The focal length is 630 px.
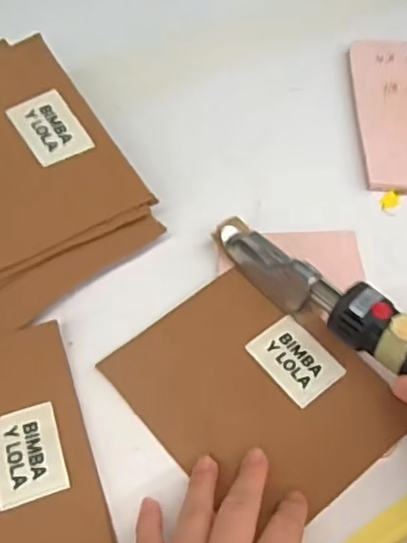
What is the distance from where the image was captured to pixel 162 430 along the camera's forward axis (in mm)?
398

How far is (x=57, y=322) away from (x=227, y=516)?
0.186 m

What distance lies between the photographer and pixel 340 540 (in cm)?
35.2

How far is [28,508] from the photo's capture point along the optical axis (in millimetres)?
372

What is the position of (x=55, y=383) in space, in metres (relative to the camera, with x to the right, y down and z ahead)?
(-0.095, 0.074, 0.421)

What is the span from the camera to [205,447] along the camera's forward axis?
0.387m

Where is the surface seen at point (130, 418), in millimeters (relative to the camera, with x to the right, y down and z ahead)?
(-46, 95, 405)

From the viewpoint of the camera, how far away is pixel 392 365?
369mm

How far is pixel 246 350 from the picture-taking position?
0.419 metres

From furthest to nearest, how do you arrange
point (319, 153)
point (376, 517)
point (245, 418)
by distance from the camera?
1. point (319, 153)
2. point (245, 418)
3. point (376, 517)

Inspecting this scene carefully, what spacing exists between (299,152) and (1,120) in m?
0.228

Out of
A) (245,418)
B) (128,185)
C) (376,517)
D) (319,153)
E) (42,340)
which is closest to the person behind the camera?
(376,517)

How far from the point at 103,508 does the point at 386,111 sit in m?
0.396

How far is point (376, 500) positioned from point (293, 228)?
217 mm

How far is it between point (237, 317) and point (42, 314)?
132 millimetres

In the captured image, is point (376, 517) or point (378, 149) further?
point (378, 149)

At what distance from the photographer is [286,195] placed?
1.674 feet

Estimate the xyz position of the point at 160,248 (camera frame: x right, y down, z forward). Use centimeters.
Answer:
(-3.0, -1.5, 47.5)

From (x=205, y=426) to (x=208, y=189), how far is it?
0.197 meters

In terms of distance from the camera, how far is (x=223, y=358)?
41.8 cm

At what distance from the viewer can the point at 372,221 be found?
0.490 meters

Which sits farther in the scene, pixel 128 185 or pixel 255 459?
pixel 128 185

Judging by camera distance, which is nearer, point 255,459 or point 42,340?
point 255,459
